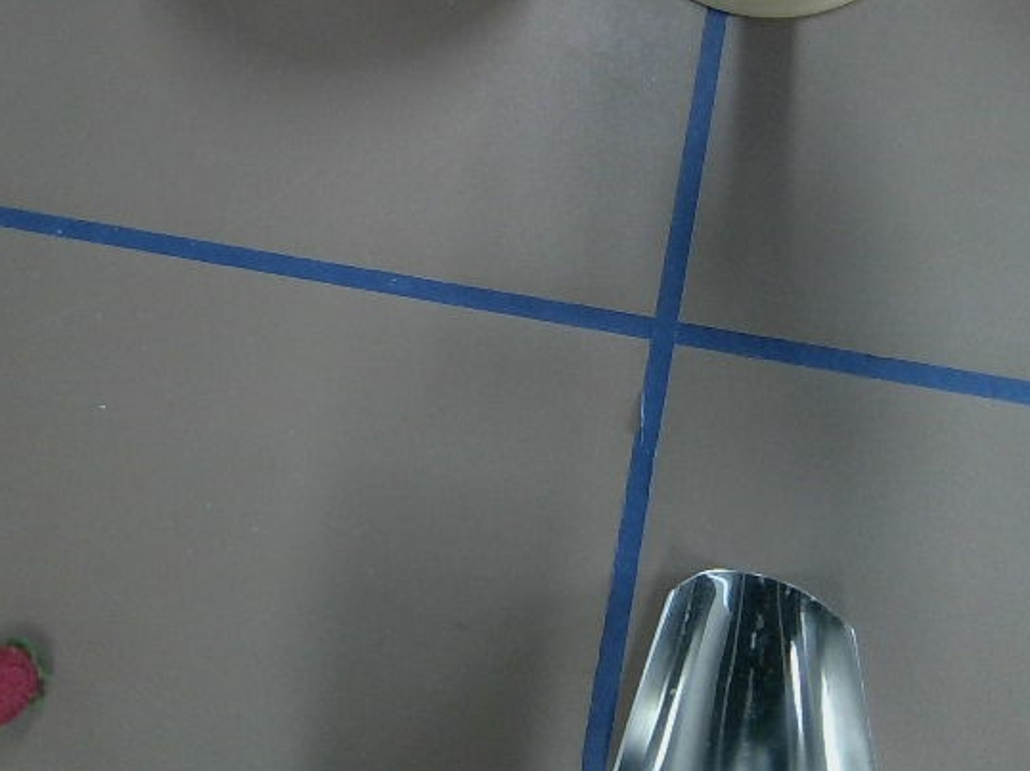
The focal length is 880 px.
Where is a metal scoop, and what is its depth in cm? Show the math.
Pixel: (749, 693)
Edges: (644, 674), (860, 674)
Span in the image = 860 − 644 = 216 px
Real span ≈ 8.3 cm
Depth = focal length × real span ÷ span in the image = 880 × 8.3 ÷ 216 = 33.8 cm
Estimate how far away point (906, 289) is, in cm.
38.6
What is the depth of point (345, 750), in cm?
36.2
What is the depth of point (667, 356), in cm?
38.8
